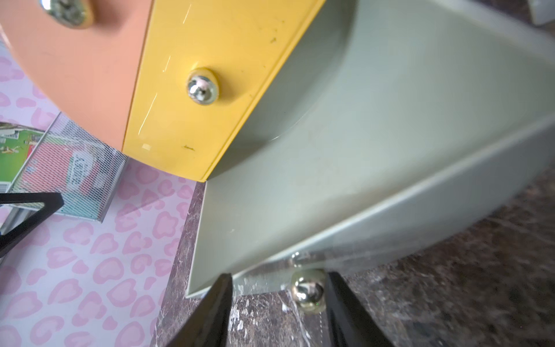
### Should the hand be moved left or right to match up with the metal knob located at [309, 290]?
right

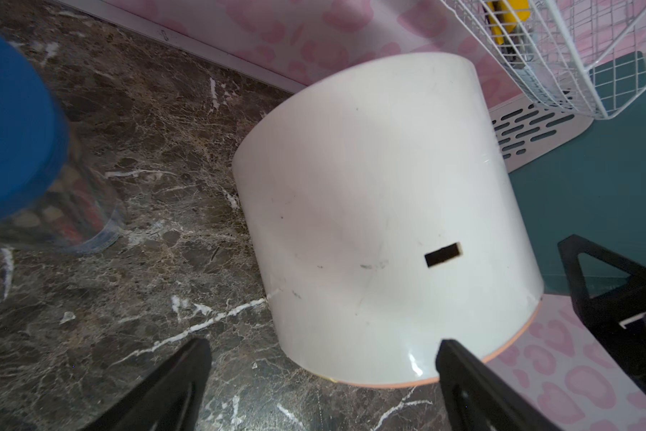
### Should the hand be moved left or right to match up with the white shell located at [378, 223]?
right

